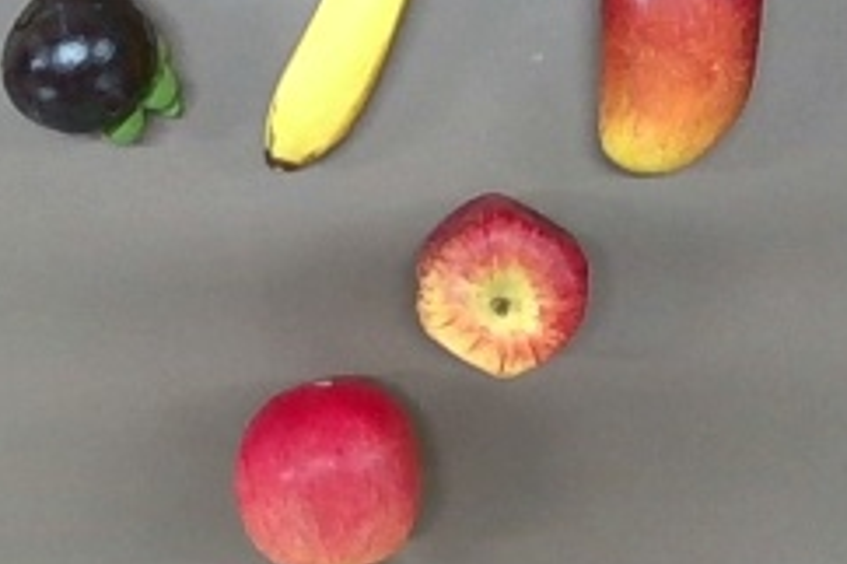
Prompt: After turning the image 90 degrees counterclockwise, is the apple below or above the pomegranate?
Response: above

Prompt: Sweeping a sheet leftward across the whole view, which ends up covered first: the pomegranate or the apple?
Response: the apple

